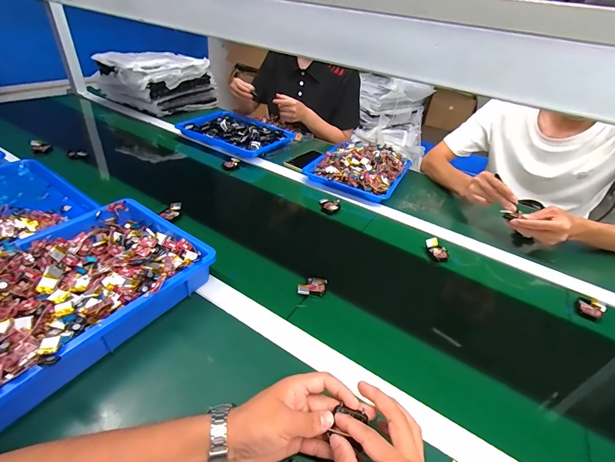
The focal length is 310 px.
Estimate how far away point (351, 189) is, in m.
0.888
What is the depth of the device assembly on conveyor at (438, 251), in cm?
66.6
